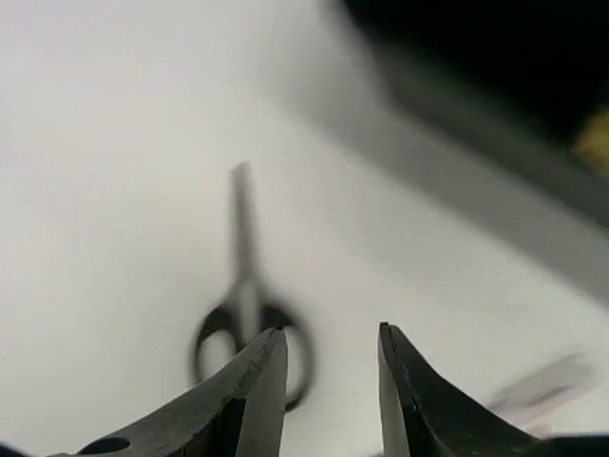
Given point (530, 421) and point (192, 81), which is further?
point (192, 81)

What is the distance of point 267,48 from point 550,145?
0.519ft

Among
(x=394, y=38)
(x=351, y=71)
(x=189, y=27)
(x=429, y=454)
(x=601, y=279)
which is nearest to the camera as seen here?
(x=429, y=454)

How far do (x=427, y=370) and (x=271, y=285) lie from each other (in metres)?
0.165

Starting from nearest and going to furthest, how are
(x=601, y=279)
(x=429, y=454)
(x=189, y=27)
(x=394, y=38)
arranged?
(x=429, y=454) < (x=394, y=38) < (x=601, y=279) < (x=189, y=27)

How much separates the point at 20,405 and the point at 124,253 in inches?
3.88

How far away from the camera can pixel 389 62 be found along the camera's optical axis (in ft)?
0.580

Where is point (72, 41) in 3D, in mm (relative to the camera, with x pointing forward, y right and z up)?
(299, -117, 94)

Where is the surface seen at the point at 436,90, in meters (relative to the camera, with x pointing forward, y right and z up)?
(0.172, 0.041, 0.042)

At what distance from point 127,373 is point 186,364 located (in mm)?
32

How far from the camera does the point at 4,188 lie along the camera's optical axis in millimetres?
303

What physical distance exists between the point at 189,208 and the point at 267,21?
9.6 cm

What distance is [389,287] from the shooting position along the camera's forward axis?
9.89 inches

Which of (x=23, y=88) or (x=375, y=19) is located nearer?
(x=375, y=19)

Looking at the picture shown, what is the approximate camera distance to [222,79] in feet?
0.911

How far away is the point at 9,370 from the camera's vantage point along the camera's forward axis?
0.296 m

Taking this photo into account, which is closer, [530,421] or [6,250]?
[530,421]

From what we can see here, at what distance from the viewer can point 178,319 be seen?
0.275m

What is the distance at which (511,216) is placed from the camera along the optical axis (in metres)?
0.240

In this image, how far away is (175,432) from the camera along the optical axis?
80mm

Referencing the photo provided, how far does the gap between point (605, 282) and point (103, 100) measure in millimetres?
254

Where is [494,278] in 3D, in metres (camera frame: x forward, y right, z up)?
(0.240, 0.084, -0.022)

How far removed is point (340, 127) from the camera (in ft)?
0.859
